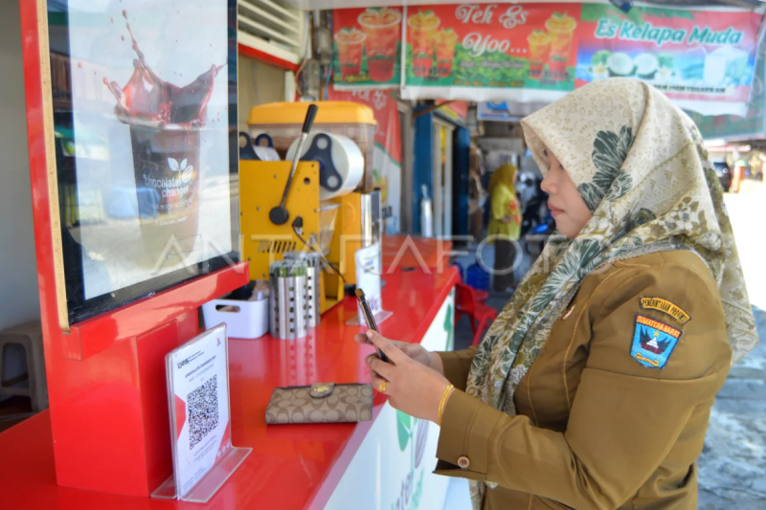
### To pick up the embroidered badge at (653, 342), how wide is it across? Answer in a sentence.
The width across the embroidered badge at (653, 342) works out to 0.07 m.

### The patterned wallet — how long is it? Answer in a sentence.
Lengthwise, the patterned wallet comes in at around 0.20 m.

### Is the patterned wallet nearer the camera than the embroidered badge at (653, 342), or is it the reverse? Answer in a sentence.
When the patterned wallet and the embroidered badge at (653, 342) are compared by distance to the camera, the closer is the embroidered badge.

